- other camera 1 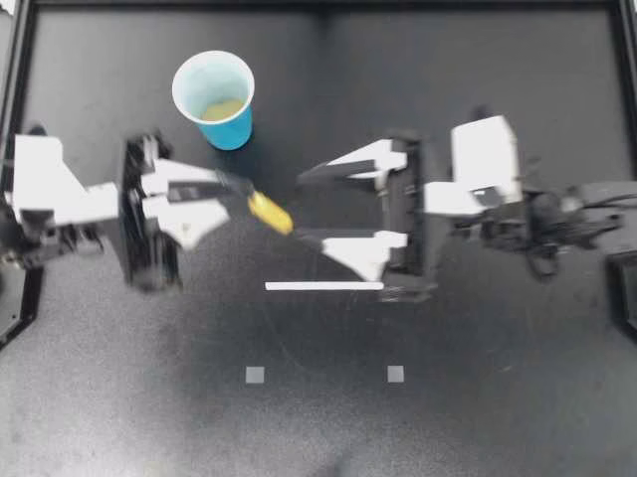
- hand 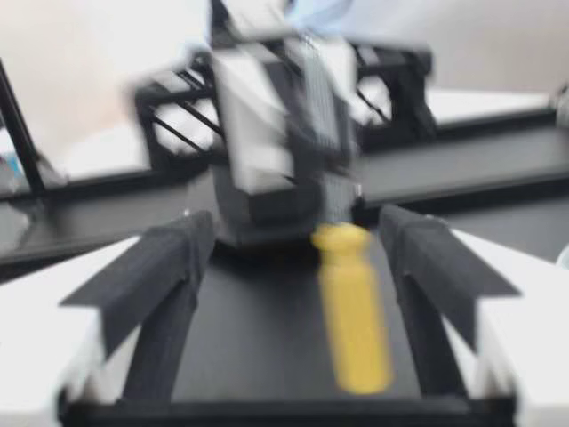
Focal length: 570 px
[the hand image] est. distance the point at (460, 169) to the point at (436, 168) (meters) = 0.030
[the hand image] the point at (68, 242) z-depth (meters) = 0.652
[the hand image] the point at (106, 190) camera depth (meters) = 0.777
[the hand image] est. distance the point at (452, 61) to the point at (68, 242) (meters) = 0.553
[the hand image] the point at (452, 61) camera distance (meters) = 0.775
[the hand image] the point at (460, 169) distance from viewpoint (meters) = 0.708
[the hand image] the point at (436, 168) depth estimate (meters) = 0.717
